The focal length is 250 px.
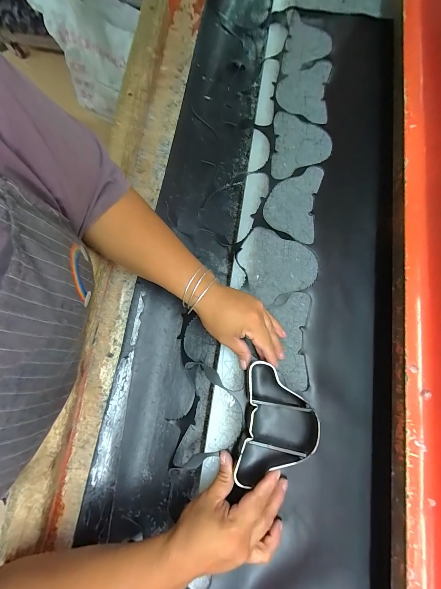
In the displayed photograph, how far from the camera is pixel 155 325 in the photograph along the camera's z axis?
1.278 ft

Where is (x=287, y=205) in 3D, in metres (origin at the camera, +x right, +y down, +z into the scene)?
(0.109, -0.146, 0.413)

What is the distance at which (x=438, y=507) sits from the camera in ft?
0.849

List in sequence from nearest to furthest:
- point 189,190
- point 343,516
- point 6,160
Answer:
point 6,160
point 343,516
point 189,190

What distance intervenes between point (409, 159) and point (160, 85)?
1.413ft

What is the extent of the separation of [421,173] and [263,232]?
8.72 inches

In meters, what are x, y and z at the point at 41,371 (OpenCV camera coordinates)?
(-0.150, 0.064, 0.212)

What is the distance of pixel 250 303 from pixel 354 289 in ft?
0.604

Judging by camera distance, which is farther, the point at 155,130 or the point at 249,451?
the point at 155,130

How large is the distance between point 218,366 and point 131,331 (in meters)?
0.139

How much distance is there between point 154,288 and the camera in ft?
1.299

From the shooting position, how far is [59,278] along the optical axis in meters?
0.209

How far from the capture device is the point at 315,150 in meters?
0.434

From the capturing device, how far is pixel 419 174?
1.125 ft

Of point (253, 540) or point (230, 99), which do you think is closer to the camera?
point (253, 540)

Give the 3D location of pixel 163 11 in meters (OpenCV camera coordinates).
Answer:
(-0.102, -0.503, 0.451)

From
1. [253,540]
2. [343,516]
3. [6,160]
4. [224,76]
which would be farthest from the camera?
[224,76]

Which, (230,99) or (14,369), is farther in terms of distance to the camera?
(230,99)

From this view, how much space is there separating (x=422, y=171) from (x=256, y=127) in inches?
10.28

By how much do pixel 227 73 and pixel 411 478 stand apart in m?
0.701

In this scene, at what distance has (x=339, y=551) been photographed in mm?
311

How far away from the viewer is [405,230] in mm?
337

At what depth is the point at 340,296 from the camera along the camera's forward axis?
1.265 ft
